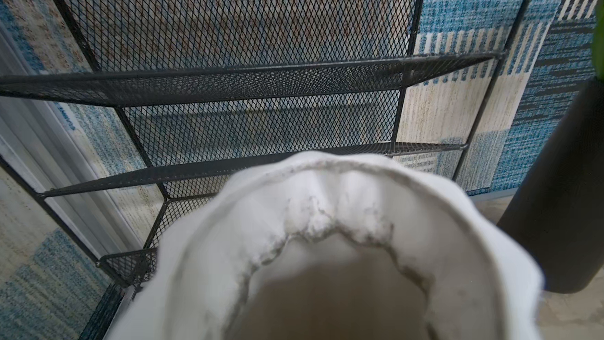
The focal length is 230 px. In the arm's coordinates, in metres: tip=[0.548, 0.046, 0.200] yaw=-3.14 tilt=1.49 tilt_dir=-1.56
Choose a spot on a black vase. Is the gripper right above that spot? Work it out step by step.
Black vase: at (587, 184)
Where the gripper would land: (314, 309)
Gap right in the picture ≈ 0.246 m
Gap up in the picture ≈ 0.118 m
Picture right, in the arm's axes = (cos(yaw), sin(yaw)) = (cos(-3.14), sin(-3.14)) = (-1.000, -0.002)
Picture up, in the arm's axes = (-sin(yaw), cos(yaw)) = (0.002, -1.000)
Move = gap right × picture right + gap up × picture up = 0.246 × (-1.000, -0.002) + 0.118 × (0.002, -1.000) = (-0.246, -0.118) m
New position = tip + move = (0.548, 0.046) + (-0.246, -0.118) = (0.302, -0.072) m
Length of the move = √((-0.246)² + (-0.118)²) = 0.273 m
Lined up (within 0.02 m)? 0.273 ≥ 0.02, so no
